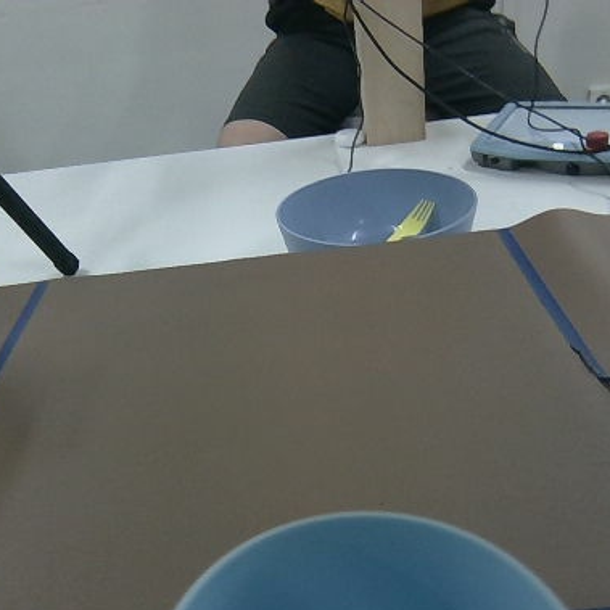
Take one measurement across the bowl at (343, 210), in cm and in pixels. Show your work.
Real span ≈ 19.6 cm
Edge pixels: (277, 218), (475, 194)
Apparent span = √((475 − 277)² + (218 − 194)²) = 199 px
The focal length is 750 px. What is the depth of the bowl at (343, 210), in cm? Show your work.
Depth = focal length × real span ÷ apparent span = 750 × 19.6 ÷ 199 = 73.9 cm
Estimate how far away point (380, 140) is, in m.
1.169
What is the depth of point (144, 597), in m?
0.351
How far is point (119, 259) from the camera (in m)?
0.919
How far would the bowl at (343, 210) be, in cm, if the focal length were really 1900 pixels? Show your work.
Depth = focal length × real span ÷ apparent span = 1900 × 19.6 ÷ 199 = 187.1 cm
